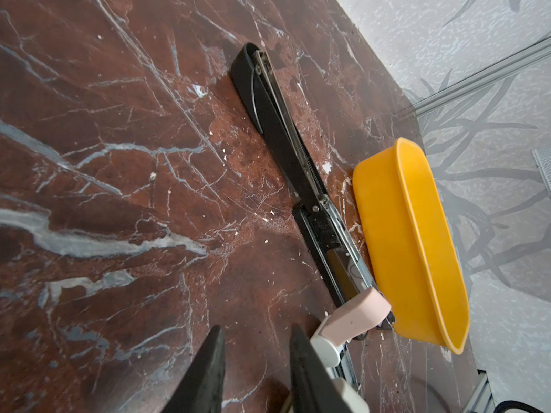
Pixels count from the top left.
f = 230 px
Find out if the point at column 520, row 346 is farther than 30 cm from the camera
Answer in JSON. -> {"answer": true}
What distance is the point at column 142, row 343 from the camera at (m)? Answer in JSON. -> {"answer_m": 0.115}
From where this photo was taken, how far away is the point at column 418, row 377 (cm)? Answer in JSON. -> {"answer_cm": 34.4}
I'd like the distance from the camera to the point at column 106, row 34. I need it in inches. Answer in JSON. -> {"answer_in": 5.3}
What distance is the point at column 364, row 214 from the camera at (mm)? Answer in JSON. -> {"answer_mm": 313}
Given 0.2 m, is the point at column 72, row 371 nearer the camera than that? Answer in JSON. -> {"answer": true}
